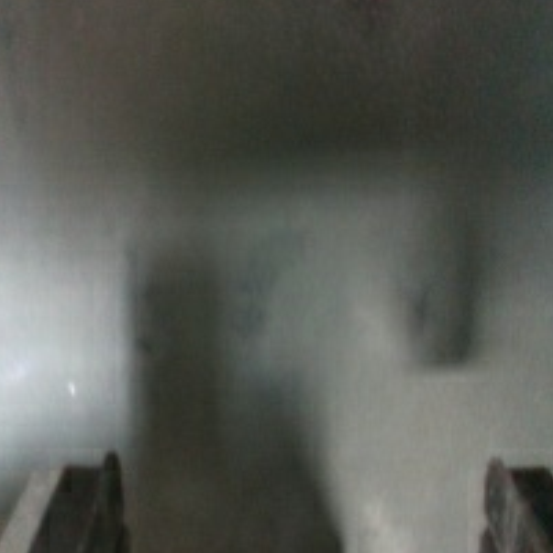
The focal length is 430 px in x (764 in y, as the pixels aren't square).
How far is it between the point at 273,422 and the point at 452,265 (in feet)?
0.143

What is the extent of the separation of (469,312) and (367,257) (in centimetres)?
2.4

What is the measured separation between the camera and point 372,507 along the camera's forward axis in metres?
0.105

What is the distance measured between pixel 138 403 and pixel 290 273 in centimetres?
3.7

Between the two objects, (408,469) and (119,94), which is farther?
(408,469)

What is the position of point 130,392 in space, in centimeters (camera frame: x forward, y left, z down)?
(9.6, 3.2, 1.4)

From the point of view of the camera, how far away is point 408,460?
0.338ft

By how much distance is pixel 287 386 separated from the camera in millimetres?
97

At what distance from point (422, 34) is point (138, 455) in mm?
78

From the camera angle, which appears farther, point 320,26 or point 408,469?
point 408,469

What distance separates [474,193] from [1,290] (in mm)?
98

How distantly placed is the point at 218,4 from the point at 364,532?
0.249 feet

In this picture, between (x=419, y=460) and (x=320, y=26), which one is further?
(x=419, y=460)

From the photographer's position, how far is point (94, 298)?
3.59 inches

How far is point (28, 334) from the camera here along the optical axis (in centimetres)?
9.2

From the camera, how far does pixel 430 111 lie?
86mm

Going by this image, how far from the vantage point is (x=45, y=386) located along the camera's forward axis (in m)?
0.095

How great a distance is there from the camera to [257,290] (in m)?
0.092

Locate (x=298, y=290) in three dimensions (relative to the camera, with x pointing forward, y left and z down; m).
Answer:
(0.093, -0.005, 0.002)

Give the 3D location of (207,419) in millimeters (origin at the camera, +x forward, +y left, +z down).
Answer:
(98, 16, 18)

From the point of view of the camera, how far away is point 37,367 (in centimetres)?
9.4
